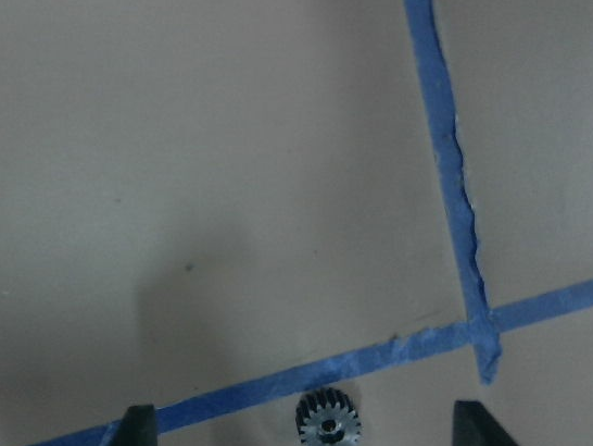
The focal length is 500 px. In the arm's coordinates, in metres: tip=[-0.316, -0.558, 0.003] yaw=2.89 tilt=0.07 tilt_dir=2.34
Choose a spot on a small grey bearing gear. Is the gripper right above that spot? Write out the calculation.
Small grey bearing gear: at (328, 423)
Going straight down, the gripper lands at: (294, 386)
Offset right in the image: about 0.011 m
Offset up in the image: about -0.012 m
Image right, in the arm's axes = (cos(yaw), sin(yaw)) = (cos(2.89), sin(2.89)) = (-0.969, 0.249)
Image up, in the arm's axes = (-sin(yaw), cos(yaw)) = (-0.249, -0.969)
Move = offset right * image right + offset up * image up = 0.011 * (-0.969, 0.249) + (-0.012) * (-0.249, -0.969) = (-0.008, 0.014) m
New position = tip + move = (-0.316, -0.558) + (-0.008, 0.014) = (-0.324, -0.544) m
Length of the move = sqrt((-0.008)^2 + 0.014^2) = 0.016 m
Lined up (within 0.02 m)? 0.016 < 0.02, so yes
